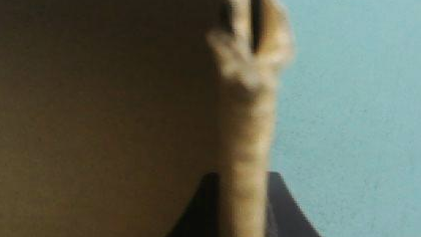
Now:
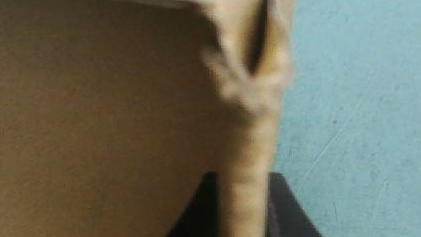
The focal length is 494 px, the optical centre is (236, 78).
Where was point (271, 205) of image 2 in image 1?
on the gripper
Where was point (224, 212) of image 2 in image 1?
on the gripper
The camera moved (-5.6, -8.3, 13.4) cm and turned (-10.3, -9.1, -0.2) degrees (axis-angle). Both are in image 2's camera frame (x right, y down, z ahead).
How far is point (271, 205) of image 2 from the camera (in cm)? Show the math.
Same point in image 1: it moves with the camera, so can't triangulate
Depth ≈ 10.0 cm
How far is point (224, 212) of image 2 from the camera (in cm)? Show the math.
Same point in image 1: it moves with the camera, so can't triangulate
Depth ≈ 9.8 cm
